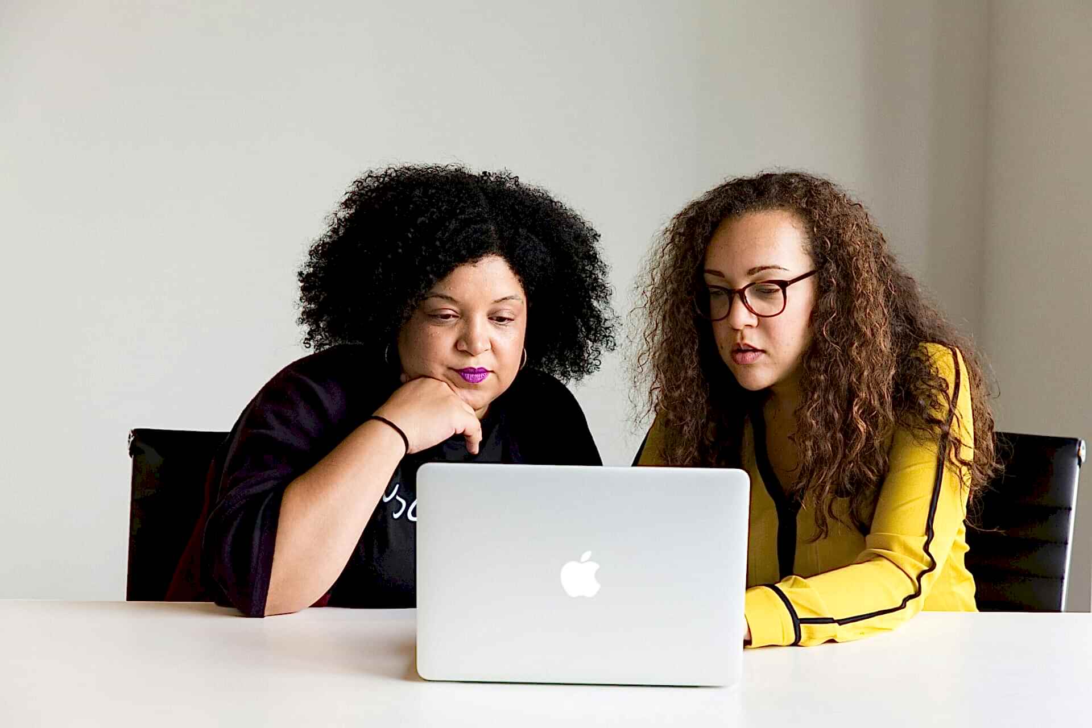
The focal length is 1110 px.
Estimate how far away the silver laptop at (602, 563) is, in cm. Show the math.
Edge pixels: (416, 573), (746, 577)
Physical size ≈ 31.7 cm
Size in pixels = sqrt((746 - 416)^2 + (577 - 573)^2) = 330 px
Distance = focal length * physical size / size in pixels = 1110 * 31.7 / 330 = 106.6 cm
